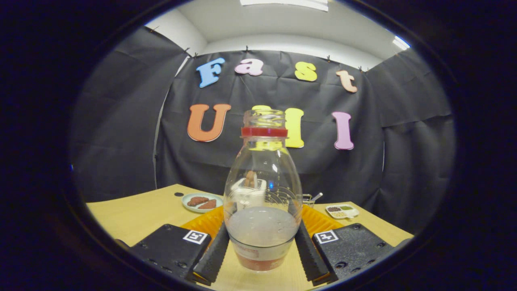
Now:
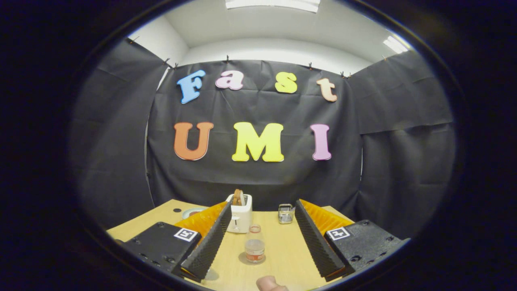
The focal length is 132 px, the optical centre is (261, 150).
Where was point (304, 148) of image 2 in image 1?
[326, 136]
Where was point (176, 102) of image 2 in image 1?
[194, 86]
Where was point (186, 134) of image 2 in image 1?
[202, 115]
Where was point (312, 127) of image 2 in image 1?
[333, 114]
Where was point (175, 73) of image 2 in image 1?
[195, 61]
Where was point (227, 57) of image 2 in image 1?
[246, 47]
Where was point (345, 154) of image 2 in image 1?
[367, 147]
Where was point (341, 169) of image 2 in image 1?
[363, 163]
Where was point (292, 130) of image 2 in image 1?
[313, 116]
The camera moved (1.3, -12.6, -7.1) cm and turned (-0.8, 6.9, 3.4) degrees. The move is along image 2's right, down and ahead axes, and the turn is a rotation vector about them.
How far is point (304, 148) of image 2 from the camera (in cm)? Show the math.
Same point in image 1: (326, 136)
Lens distortion: too large to triangulate
Depth ~ 88.1 cm
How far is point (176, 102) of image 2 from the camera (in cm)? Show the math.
Same point in image 1: (194, 86)
Lens distortion: too large to triangulate
Depth ~ 86.9 cm
